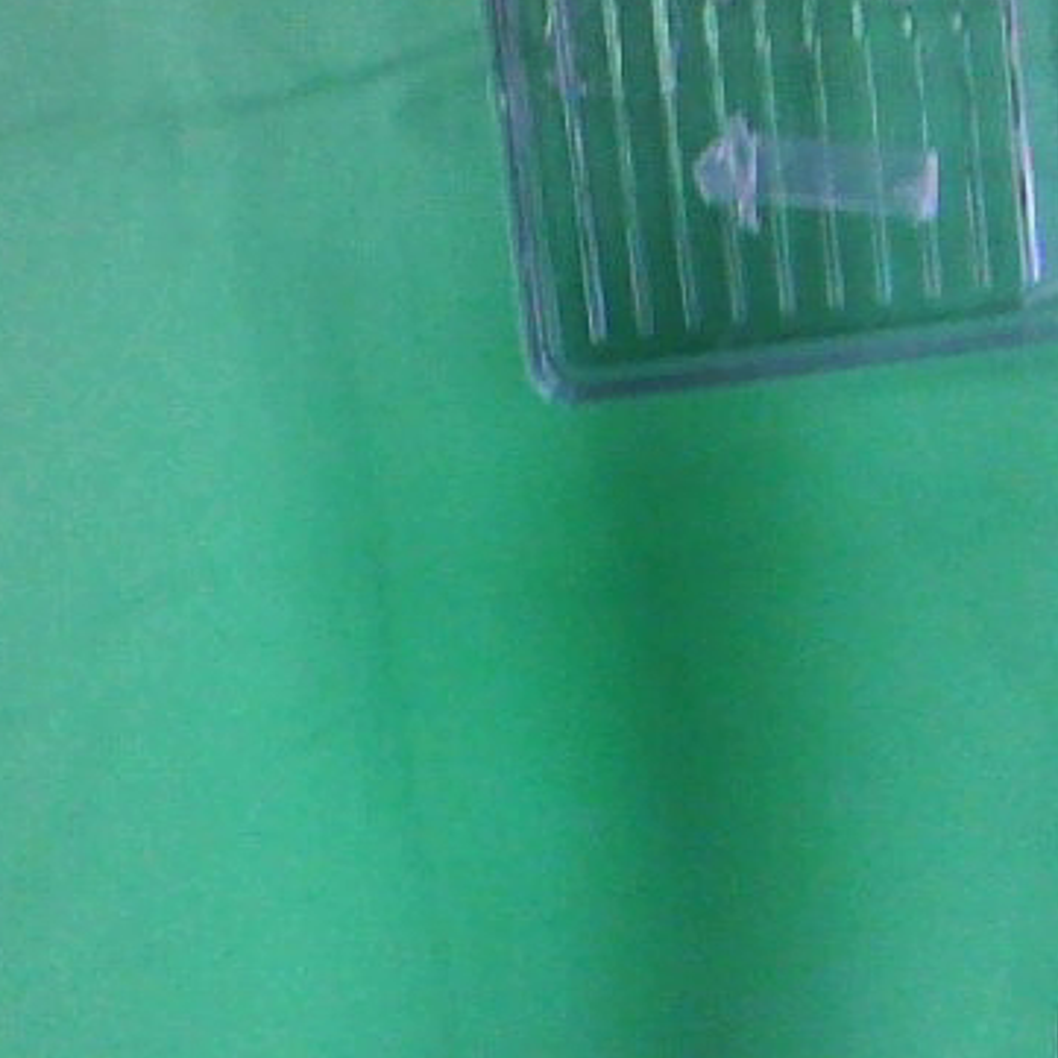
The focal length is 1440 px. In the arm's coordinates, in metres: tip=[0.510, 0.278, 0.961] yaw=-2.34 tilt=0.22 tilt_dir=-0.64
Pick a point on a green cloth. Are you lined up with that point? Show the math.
Green cloth: pixel (394, 778)
Spot straight below the gripper: (498, 594)
Error right in the picture ≈ -0.025 m
Error up in the picture ≈ -0.046 m
Picture right, in the arm's axes = (cos(yaw), sin(yaw)) = (cos(-2.34), sin(-2.34)) = (-0.696, -0.718)
Picture up, in the arm's axes = (-sin(yaw), cos(yaw)) = (0.718, -0.696)
Move = error right × picture right + error up × picture up = -0.025 × (-0.696, -0.718) + (-0.046) × (0.718, -0.696) = (-0.016, 0.050) m
Target = tip + move = (0.510, 0.278) + (-0.016, 0.050) = (0.494, 0.328) m
Length of the move = √((-0.016)² + 0.050²) = 0.052 m
Lined up (within 0.02 m)? 0.052 ≥ 0.02, so no
